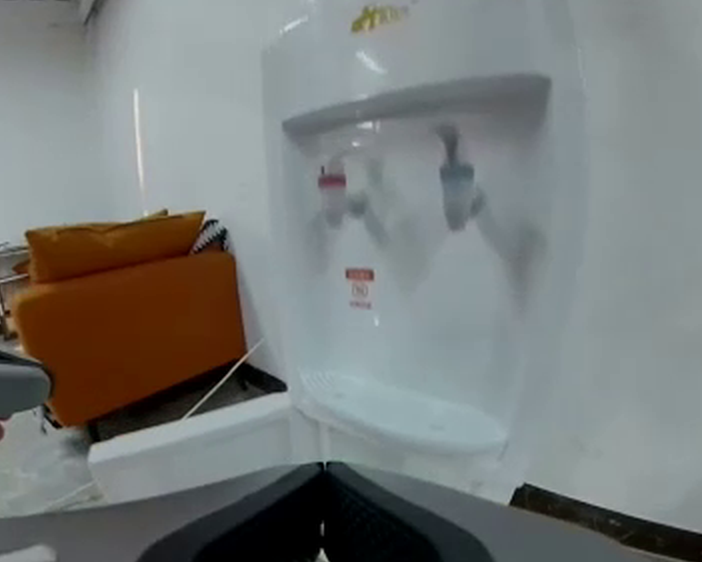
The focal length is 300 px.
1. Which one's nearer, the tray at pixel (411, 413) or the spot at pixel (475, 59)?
Looks like the spot at pixel (475, 59).
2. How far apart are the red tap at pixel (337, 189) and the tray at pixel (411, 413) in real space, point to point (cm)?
The distance is about 25.7cm.
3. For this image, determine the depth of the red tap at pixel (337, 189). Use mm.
328mm from the camera.
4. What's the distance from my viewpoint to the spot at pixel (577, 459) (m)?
That's 0.473m.
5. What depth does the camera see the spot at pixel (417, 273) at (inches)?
Looks like 12.2in.
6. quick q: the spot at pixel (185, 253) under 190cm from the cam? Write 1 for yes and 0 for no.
1
